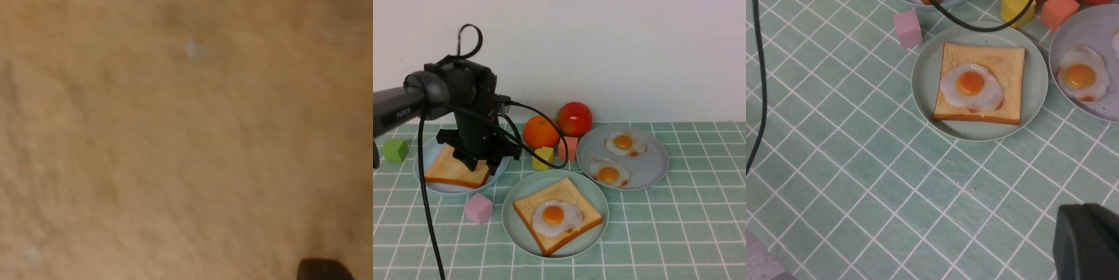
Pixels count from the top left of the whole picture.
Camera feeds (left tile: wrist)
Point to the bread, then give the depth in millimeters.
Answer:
(147, 130), 116 millimeters

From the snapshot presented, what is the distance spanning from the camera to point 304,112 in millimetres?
114

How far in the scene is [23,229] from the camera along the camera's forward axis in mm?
119

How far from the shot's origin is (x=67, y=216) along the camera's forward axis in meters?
0.119

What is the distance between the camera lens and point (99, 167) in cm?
11.7

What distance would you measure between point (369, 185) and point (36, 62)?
63 mm

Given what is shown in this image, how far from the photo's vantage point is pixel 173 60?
11.4 cm

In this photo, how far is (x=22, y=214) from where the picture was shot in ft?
0.390

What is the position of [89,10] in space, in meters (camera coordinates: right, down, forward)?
(-0.017, -0.023, 0.113)

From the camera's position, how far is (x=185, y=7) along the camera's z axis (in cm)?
11.2

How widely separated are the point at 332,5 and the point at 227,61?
0.066ft

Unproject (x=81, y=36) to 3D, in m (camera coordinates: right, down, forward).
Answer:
(-0.018, -0.018, 0.114)

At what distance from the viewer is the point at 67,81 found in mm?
115

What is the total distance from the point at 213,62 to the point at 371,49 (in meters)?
0.027

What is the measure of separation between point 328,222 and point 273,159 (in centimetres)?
1.5
